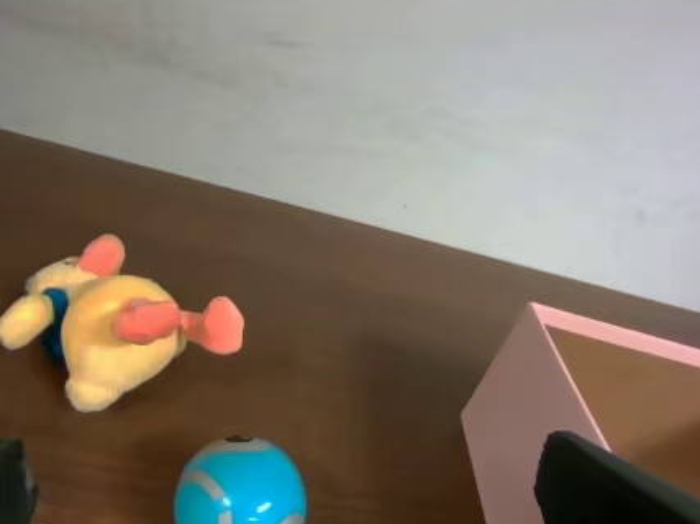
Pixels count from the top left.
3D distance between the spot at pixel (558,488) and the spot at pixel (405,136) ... 526 millimetres
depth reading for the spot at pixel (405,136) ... 589 millimetres
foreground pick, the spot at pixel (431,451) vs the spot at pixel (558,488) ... the spot at pixel (558,488)
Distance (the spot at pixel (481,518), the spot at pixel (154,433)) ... 194 millimetres
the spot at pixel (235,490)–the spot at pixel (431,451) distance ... 171 millimetres
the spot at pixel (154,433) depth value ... 285 millimetres
